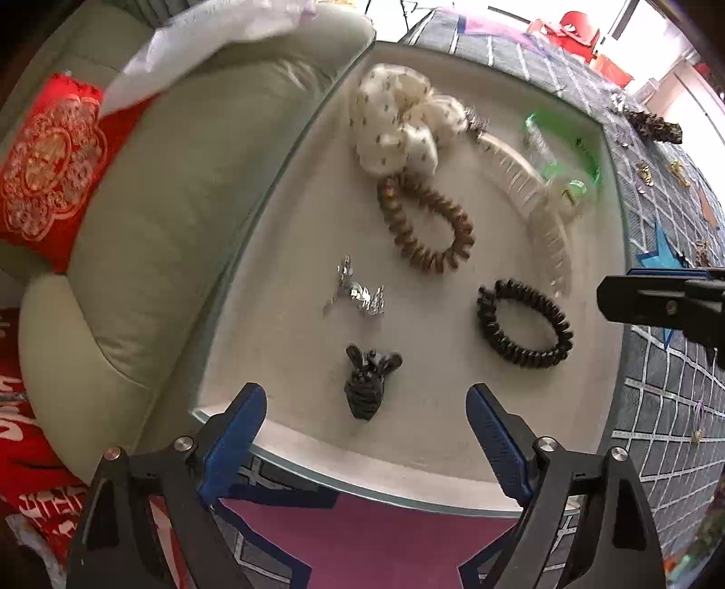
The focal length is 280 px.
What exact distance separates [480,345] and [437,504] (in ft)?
0.275

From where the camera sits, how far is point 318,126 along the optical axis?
0.465ft

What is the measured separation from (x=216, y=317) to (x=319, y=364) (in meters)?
0.056

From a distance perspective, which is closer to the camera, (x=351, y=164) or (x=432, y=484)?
(x=432, y=484)

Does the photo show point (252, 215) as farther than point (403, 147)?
Yes

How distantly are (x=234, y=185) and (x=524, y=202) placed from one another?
0.326 m

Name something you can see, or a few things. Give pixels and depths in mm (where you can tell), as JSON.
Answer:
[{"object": "brown coil tie", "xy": [426, 258]}, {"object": "white dotted scrunchie", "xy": [394, 118], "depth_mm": 125}, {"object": "clear headband", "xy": [544, 227]}, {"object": "black coil hair tie", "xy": [526, 351]}, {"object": "green bangle", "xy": [589, 168]}, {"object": "silver clip", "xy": [358, 292], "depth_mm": 142}]

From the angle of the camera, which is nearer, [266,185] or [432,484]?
[432,484]

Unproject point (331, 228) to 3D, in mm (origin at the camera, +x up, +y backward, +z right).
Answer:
(45, -151, -19)

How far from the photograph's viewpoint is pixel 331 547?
123mm

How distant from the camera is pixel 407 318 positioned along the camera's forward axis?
5.59 inches

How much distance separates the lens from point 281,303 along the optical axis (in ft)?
0.477

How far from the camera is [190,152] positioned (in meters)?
0.282

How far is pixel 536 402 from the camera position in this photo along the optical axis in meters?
0.133

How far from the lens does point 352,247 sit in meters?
0.149

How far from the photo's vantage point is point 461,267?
14.6 centimetres

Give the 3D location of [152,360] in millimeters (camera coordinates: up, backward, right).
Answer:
(-65, -281, -275)

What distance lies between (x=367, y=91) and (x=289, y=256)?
0.099 meters
